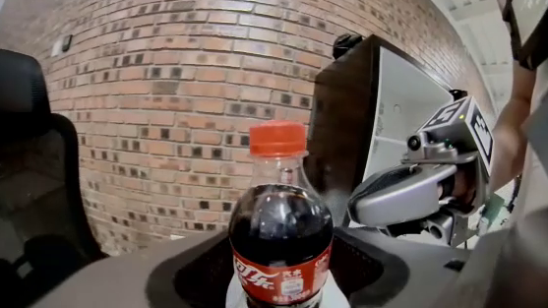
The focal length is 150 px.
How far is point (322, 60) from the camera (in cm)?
53.2
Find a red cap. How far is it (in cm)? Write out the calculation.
Pixel: (273, 137)
Endpoints: (250, 138), (305, 138)
Size in the image = 305 - 250 = 55 px
Actual size ≈ 3.3 cm
Depth = focal length * actual size / size in the image = 150 * 3.3 / 55 = 9.0 cm
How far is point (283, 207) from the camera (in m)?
0.08
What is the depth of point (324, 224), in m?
0.09
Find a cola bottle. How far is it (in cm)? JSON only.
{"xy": [281, 226], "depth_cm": 7.8}
